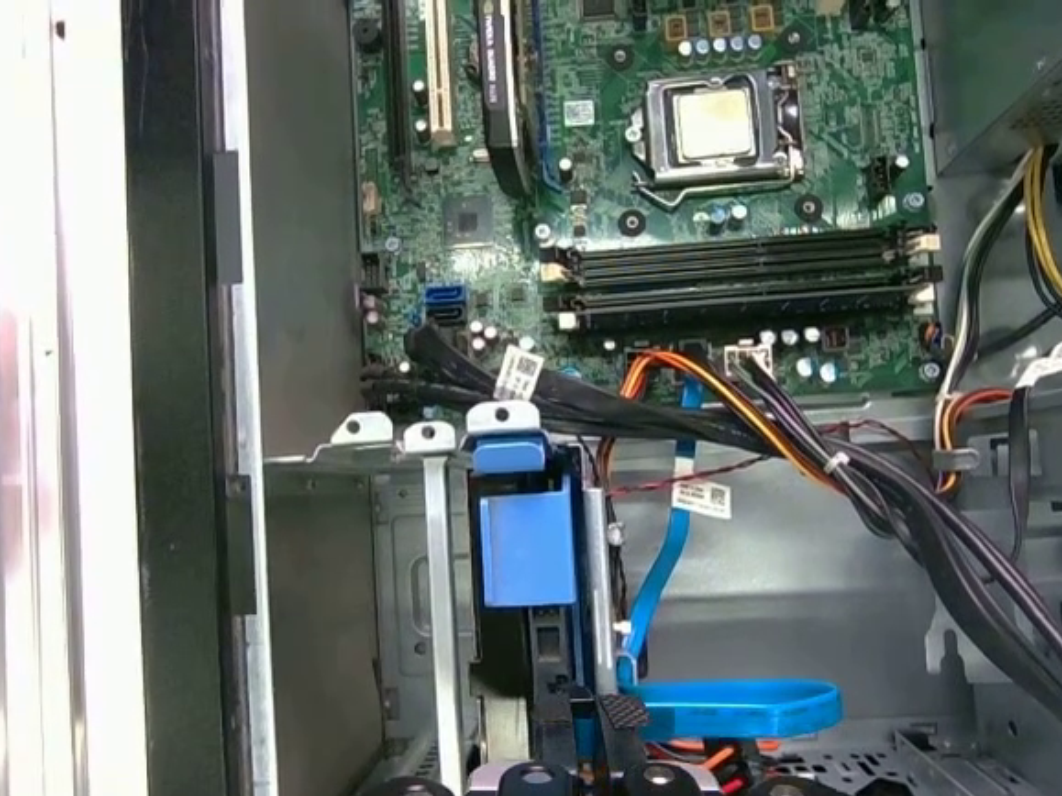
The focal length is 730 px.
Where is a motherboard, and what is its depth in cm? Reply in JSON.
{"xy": [602, 182], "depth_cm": 31.6}
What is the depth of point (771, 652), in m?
0.319
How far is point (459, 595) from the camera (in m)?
0.178
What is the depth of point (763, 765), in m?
0.176
